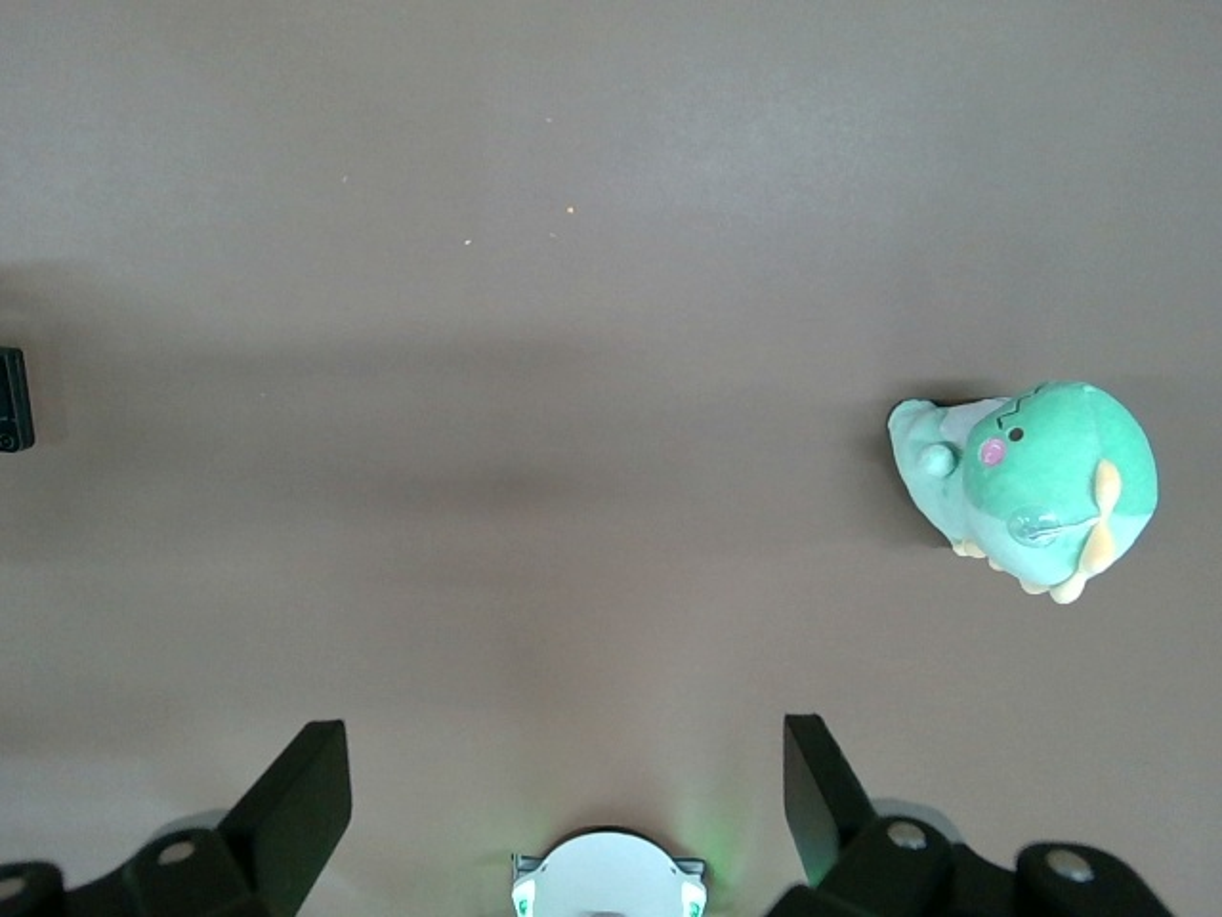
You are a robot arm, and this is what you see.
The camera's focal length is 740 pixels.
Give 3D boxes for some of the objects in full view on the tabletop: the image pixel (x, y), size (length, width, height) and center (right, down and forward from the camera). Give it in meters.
1. teal plush toy: [1051, 484]; [0.134, 0.091, 0.181]; [0.259, 0.004, 0.497] m

